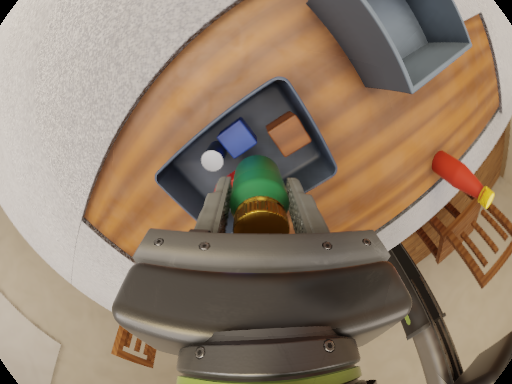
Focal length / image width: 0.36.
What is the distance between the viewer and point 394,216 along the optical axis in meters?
0.275

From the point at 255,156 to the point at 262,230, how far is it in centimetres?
8.6

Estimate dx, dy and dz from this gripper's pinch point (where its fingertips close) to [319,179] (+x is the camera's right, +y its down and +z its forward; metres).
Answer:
(0.062, -0.008, 0.017)

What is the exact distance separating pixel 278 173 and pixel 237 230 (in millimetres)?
69

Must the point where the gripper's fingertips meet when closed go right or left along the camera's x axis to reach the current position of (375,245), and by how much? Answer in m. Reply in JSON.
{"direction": "right", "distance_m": 0.052}

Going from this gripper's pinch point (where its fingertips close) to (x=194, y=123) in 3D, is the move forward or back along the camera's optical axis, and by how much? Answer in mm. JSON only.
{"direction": "forward", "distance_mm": 26}

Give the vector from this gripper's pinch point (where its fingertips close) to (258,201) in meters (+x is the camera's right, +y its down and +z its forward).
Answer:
(-0.001, 0.010, -0.048)

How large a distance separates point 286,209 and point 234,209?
4.0cm

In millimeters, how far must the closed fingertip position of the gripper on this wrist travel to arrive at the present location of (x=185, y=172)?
108

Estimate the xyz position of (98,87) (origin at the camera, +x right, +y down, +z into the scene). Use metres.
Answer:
(-0.194, -0.128, 0.141)

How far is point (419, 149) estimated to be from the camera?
0.672 feet

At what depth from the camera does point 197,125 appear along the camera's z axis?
0.192m

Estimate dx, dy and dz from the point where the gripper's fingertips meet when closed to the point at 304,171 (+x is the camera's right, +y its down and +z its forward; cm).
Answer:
(5.4, -1.9, 4.5)

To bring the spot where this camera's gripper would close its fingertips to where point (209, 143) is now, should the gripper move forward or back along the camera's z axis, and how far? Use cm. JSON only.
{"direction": "forward", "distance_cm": 3.7}

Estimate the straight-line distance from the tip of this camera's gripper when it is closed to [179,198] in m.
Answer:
0.092

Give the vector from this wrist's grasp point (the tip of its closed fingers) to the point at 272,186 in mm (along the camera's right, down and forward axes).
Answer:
(9, 1, -32)

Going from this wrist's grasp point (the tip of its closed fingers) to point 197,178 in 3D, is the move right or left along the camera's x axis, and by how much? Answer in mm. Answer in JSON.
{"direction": "left", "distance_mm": 76}

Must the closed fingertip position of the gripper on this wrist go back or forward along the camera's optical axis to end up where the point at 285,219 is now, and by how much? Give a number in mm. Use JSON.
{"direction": "back", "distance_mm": 52}

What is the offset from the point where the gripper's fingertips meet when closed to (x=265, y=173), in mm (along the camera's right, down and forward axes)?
(5, -10, -21)

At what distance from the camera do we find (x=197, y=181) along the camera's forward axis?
0.226 m
